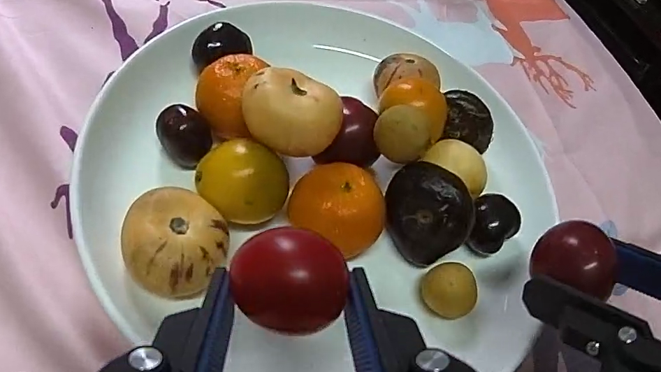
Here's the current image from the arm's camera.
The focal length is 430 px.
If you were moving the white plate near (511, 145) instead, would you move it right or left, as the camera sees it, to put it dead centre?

Left

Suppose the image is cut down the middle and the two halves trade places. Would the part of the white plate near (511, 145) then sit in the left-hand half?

Yes

